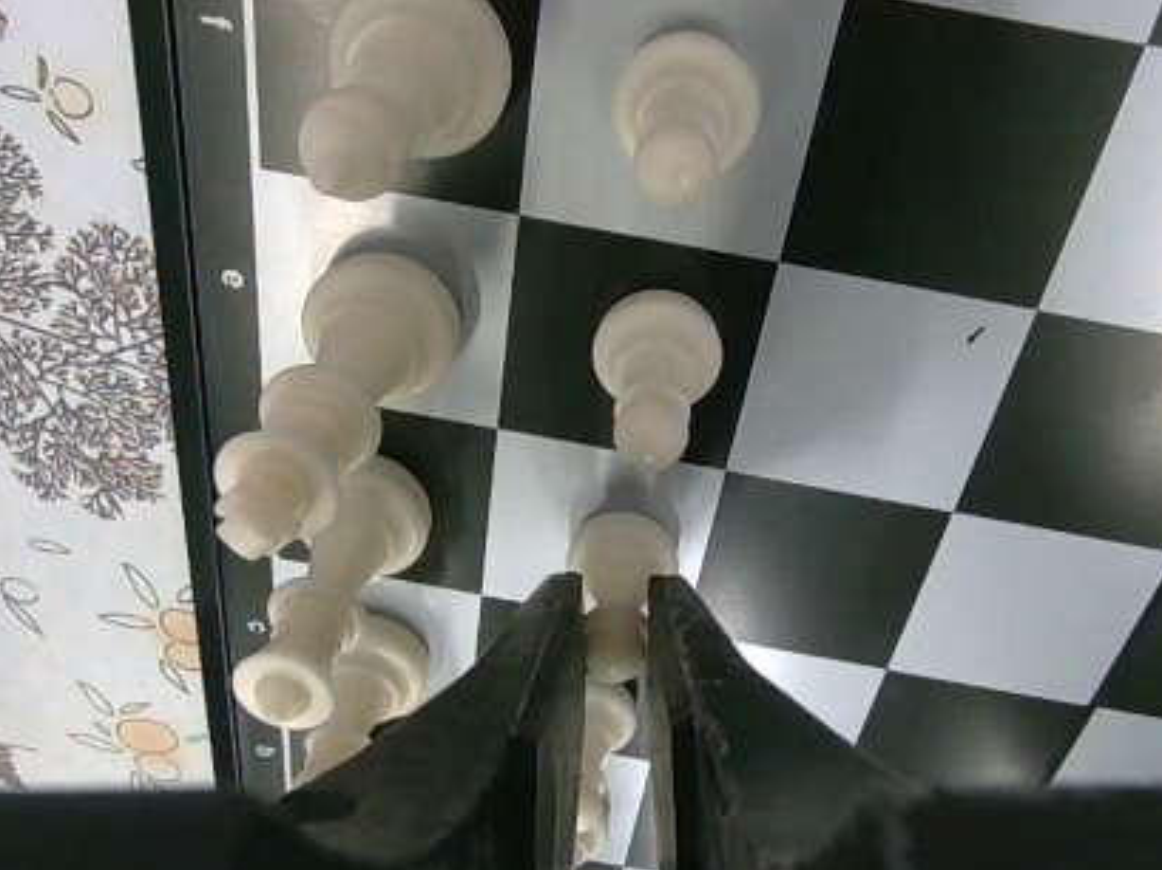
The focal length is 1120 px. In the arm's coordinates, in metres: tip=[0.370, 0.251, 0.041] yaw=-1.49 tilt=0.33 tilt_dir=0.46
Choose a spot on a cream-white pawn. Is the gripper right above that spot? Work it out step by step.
Cream-white pawn: at (657, 353)
Where the gripper would land: (611, 596)
Gap right in the picture ≈ 0.005 m
Gap up in the picture ≈ 0.037 m
Picture right, in the arm's axes = (cos(yaw), sin(yaw)) = (cos(-1.49), sin(-1.49)) = (0.081, -0.997)
Picture up, in the arm's axes = (-sin(yaw), cos(yaw)) = (0.997, 0.081)
Move = gap right × picture right + gap up × picture up = 0.005 × (0.081, -0.997) + 0.037 × (0.997, 0.081) = (0.037, -0.002) m
Target = tip + move = (0.370, 0.251) + (0.037, -0.002) = (0.407, 0.249) m
Distance to move = √(0.037² + (-0.002)²) = 0.037 m
Lined up (within 0.02 m)? 0.037 ≥ 0.02, so no
